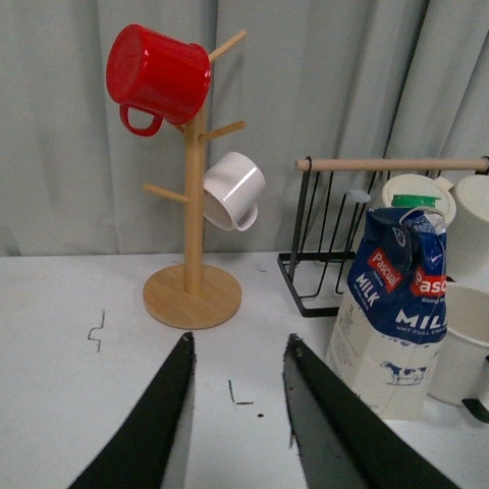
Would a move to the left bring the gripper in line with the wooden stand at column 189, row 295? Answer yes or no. yes
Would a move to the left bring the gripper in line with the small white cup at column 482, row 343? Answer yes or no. no
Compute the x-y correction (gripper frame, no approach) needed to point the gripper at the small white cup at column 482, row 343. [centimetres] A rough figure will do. 23 cm right; 17 cm down
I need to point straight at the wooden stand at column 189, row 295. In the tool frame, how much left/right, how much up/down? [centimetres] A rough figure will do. 2 cm left; 23 cm down
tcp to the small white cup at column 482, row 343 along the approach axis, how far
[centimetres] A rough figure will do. 18 cm
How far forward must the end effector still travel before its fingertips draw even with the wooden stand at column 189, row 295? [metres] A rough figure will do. 0.33 m
